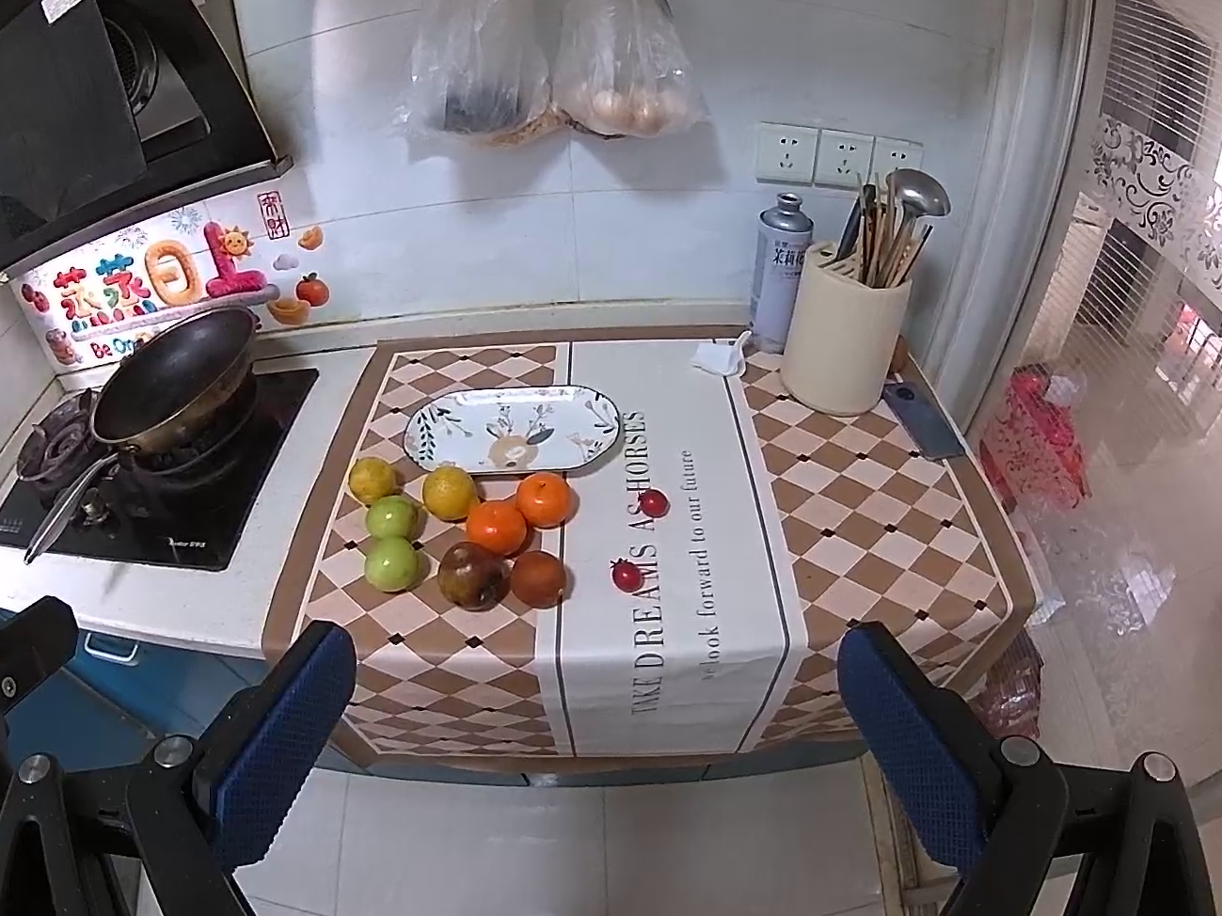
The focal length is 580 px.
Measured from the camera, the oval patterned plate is 759 millimetres away.
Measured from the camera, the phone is 745 millimetres away.
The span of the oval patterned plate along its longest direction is 287 millimetres.
